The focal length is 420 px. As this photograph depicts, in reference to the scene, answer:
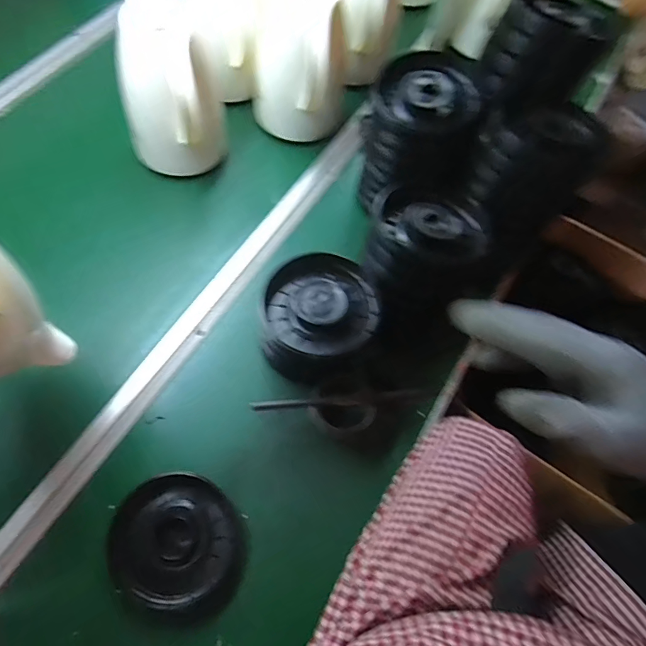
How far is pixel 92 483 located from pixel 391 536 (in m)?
0.36

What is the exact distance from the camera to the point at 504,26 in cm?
62.1

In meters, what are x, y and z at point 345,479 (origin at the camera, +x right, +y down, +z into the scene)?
(0.030, 0.223, 0.576)

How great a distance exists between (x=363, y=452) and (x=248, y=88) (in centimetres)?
62.7

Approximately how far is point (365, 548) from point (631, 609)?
0.30 meters

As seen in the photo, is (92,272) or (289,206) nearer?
(92,272)

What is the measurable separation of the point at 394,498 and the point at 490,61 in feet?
2.02

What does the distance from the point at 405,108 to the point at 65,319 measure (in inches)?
22.11

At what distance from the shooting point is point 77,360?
0.56 m

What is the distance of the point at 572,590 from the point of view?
519 mm

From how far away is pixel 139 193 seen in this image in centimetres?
64.3

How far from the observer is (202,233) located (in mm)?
675

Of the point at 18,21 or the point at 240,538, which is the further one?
the point at 18,21

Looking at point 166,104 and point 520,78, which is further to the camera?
point 520,78

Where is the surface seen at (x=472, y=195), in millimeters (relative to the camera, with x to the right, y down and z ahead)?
(198, -167, 599)

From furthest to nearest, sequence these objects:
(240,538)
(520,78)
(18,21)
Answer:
1. (18,21)
2. (520,78)
3. (240,538)

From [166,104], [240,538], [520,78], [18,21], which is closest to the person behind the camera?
[240,538]

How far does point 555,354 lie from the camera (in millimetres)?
267

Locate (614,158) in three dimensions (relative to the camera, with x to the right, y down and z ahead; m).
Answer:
(0.884, -0.494, 1.417)

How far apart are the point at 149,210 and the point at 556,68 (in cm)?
62.2

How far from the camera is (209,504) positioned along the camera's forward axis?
0.48 metres

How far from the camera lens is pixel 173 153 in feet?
2.07

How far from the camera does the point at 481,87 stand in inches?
26.03
